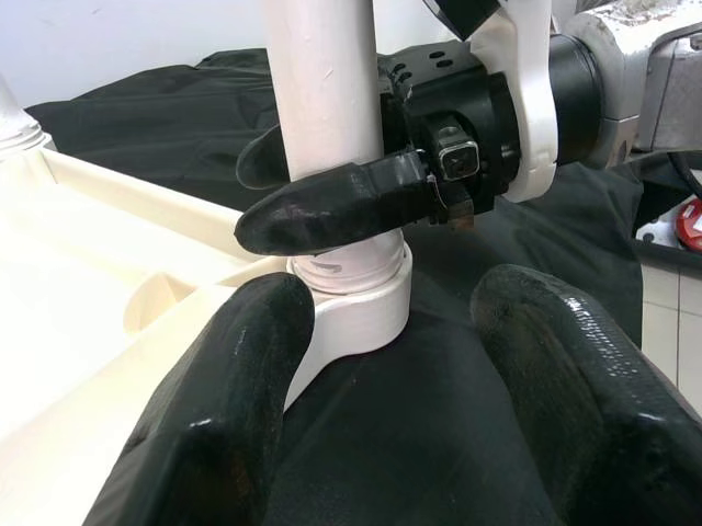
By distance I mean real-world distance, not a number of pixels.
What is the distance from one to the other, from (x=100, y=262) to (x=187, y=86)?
34.8 cm

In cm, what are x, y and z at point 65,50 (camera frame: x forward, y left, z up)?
(47.2, 30.7, 22.6)

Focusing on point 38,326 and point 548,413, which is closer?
point 548,413

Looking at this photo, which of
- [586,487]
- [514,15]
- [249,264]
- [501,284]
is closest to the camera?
[586,487]

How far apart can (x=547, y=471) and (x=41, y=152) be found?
0.347 metres

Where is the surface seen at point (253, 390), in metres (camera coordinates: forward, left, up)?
(0.063, 0.014, -0.018)

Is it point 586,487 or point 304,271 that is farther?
point 304,271

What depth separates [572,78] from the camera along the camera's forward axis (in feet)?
0.501

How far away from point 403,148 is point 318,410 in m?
0.108

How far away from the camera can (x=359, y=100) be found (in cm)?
15.1

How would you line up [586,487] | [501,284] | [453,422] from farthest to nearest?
[453,422], [501,284], [586,487]

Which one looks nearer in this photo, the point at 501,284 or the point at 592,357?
the point at 592,357

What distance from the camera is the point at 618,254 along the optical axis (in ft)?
0.791

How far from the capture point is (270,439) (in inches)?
2.65

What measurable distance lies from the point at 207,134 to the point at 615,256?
324mm

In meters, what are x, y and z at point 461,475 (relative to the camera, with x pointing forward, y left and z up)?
(0.153, -0.037, -0.074)

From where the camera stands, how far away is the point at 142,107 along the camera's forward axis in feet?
1.421

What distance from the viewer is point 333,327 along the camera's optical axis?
0.611ft

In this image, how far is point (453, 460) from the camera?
158mm

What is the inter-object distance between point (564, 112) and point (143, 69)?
558 mm

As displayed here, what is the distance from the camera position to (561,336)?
67 mm

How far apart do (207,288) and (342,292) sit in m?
0.053

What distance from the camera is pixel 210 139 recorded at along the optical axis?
14.77 inches
